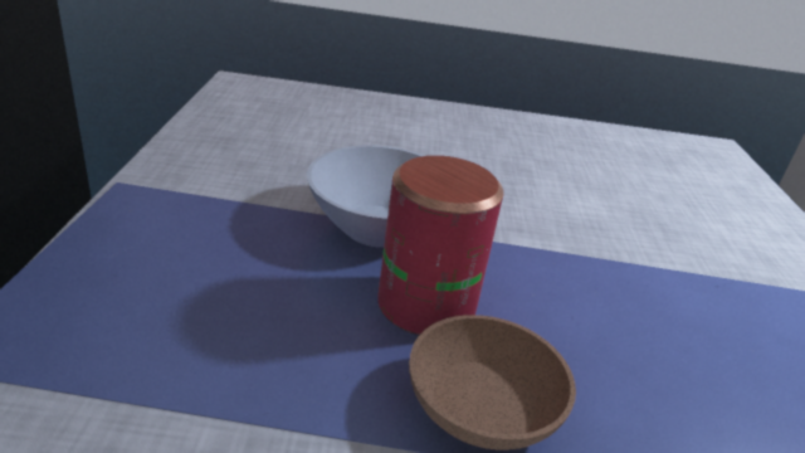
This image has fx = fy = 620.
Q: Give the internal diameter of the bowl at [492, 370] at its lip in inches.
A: 3.7
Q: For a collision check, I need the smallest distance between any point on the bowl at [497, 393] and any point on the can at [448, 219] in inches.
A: 0.5
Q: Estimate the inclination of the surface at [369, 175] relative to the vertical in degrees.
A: 35
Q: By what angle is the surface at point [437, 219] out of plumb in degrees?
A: 0
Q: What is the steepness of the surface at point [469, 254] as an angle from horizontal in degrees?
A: 90
